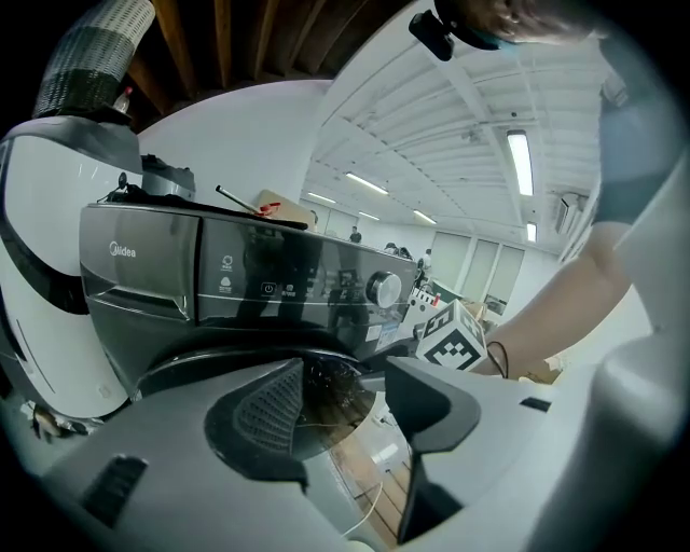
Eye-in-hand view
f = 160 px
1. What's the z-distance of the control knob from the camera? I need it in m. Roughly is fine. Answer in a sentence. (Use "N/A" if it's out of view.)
The distance between the lens and the control knob is 0.3 meters.
